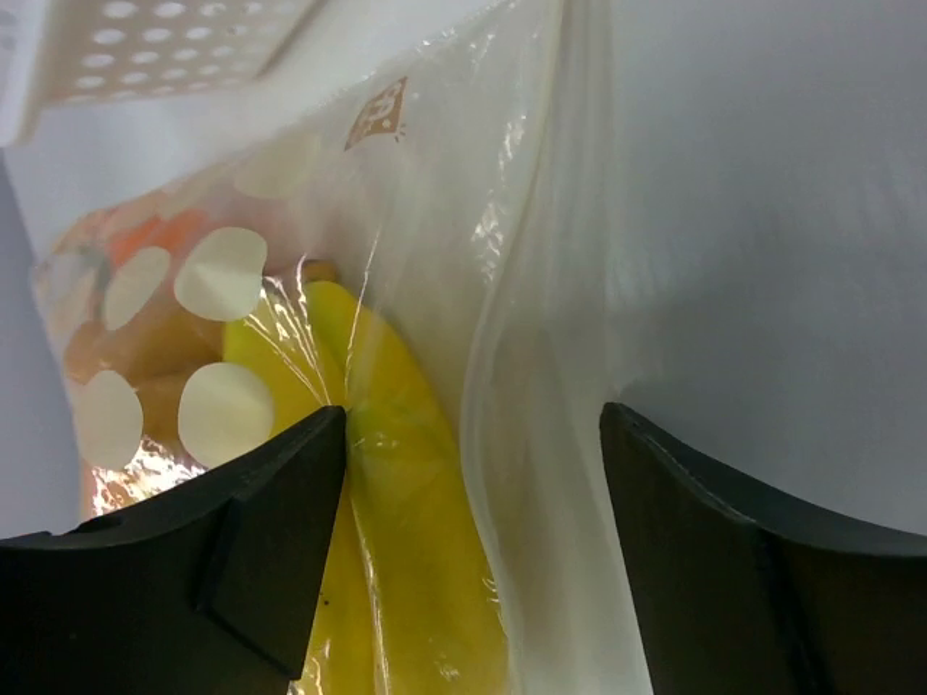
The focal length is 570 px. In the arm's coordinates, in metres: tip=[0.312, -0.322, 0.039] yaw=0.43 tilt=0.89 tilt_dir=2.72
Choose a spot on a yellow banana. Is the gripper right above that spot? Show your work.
Yellow banana: at (436, 616)
Where the gripper would land: (474, 421)
Gap right in the picture ≈ 0.012 m (measured in the arm's xy plane; from this camera angle, the point appears left of the landing spot)
Gap up in the picture ≈ -0.037 m
Picture right, in the arm's axes = (cos(yaw), sin(yaw)) = (cos(0.43), sin(0.43)) = (0.909, 0.417)
Picture up, in the arm's axes = (-sin(yaw), cos(yaw)) = (-0.417, 0.909)
Move = gap right × picture right + gap up × picture up = 0.012 × (0.909, 0.417) + (-0.037) × (-0.417, 0.909) = (0.026, -0.029) m
New position = tip + move = (0.312, -0.322) + (0.026, -0.029) = (0.338, -0.351) m
Length of the move = √(0.026² + (-0.029)²) = 0.039 m
Lined up (within 0.02 m)? 0.039 ≥ 0.02, so no
